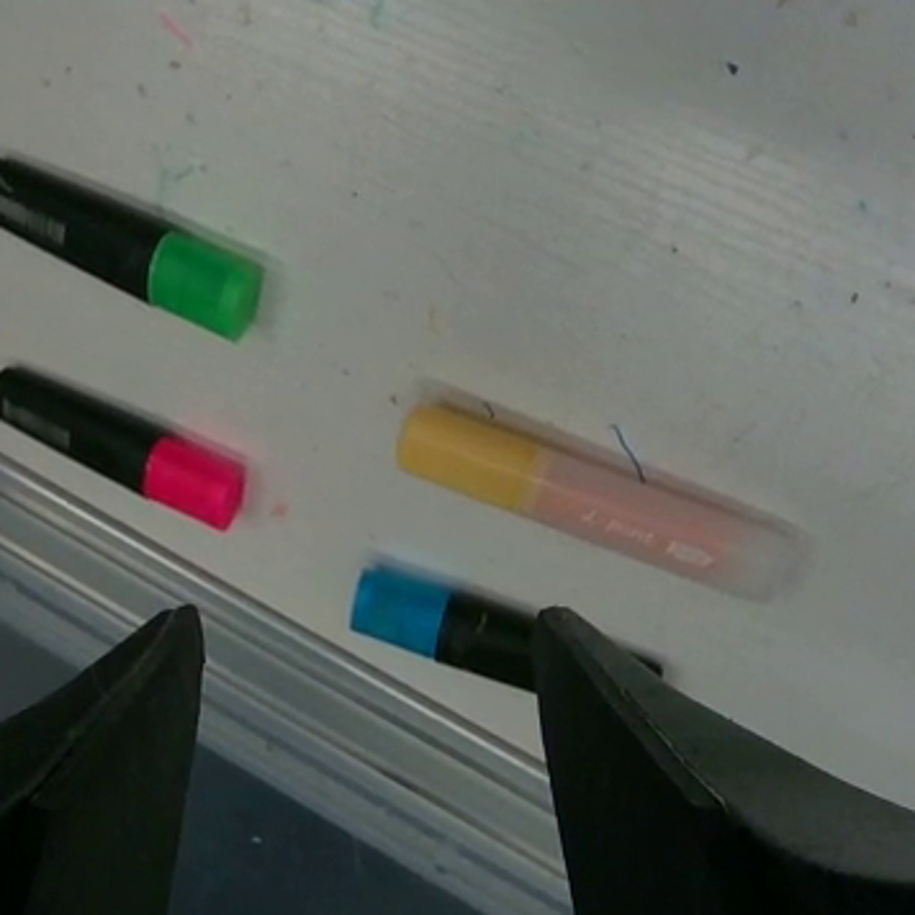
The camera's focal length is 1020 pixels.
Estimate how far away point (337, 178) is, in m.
0.30
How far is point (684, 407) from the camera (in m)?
0.29
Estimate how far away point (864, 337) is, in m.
0.26
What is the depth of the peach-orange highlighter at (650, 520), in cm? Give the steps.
True size ≈ 12.5 cm
Edge pixels: (401, 435), (795, 570)
Apparent size = sqrt((795 - 401)^2 + (570 - 435)^2) = 416 px
Distance = focal length * true size / apparent size = 1020 * 12.5 / 416 = 30.6 cm
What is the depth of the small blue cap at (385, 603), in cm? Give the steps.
True size ≈ 3.2 cm
Edge pixels: (355, 593), (440, 622)
Apparent size = sqrt((440 - 355)^2 + (622 - 593)^2) = 90 px
Distance = focal length * true size / apparent size = 1020 * 3.2 / 90 = 36.3 cm
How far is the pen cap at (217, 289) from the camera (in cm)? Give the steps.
True size ≈ 3.6 cm
Edge pixels: (153, 261), (259, 308)
Apparent size = sqrt((259 - 153)^2 + (308 - 261)^2) = 116 px
Distance = focal length * true size / apparent size = 1020 * 3.6 / 116 = 31.7 cm
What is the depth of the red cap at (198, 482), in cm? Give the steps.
True size ≈ 3.7 cm
Edge pixels: (147, 460), (241, 501)
Apparent size = sqrt((241 - 147)^2 + (501 - 460)^2) = 103 px
Distance = focal length * true size / apparent size = 1020 * 3.7 / 103 = 36.6 cm
